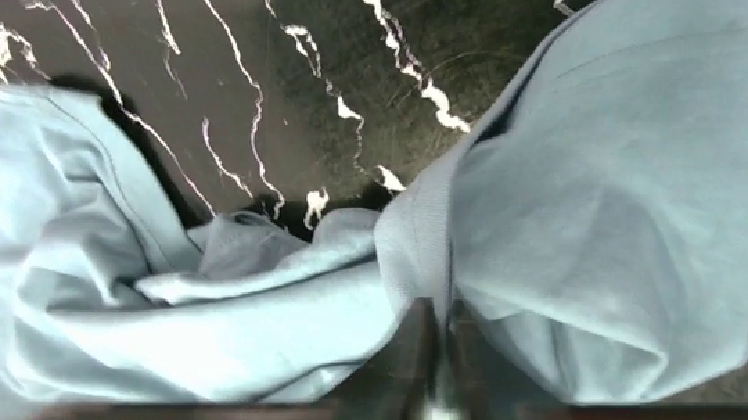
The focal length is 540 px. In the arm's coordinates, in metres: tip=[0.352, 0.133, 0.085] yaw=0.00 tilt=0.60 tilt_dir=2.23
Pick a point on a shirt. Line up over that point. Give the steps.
Shirt: at (621, 264)
Spot straight below the gripper: (472, 273)
Error right in the image: about 0.042 m
Error up in the image: about -0.002 m
Image right, in the arm's axes = (cos(yaw), sin(yaw)) = (cos(0.00), sin(0.00)) = (1.000, 0.000)
Image up, in the arm's axes = (-sin(yaw), cos(yaw)) = (0.000, 1.000)
Move = error right * image right + error up * image up = 0.042 * (1.000, 0.000) + (-0.002) * (0.000, 1.000) = (0.042, -0.002) m
Target = tip + move = (0.352, 0.133) + (0.042, -0.002) = (0.394, 0.131) m
Distance to move = sqrt(0.042^2 + (-0.002)^2) = 0.042 m
Lined up before moving (within 0.02 m)? 0.042 >= 0.02, so no
